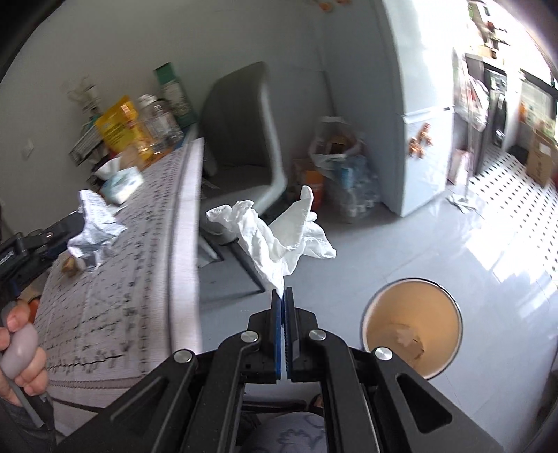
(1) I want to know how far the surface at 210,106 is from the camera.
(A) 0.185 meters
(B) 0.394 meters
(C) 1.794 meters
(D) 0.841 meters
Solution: D
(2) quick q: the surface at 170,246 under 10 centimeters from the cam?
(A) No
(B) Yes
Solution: A
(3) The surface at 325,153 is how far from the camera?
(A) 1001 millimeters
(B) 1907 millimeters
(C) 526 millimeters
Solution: A
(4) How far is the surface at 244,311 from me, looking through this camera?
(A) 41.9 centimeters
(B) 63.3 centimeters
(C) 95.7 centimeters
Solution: C
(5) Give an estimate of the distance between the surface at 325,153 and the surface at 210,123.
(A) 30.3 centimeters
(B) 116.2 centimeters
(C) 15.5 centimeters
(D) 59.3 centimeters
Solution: D
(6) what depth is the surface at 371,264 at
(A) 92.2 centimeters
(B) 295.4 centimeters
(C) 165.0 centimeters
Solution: A
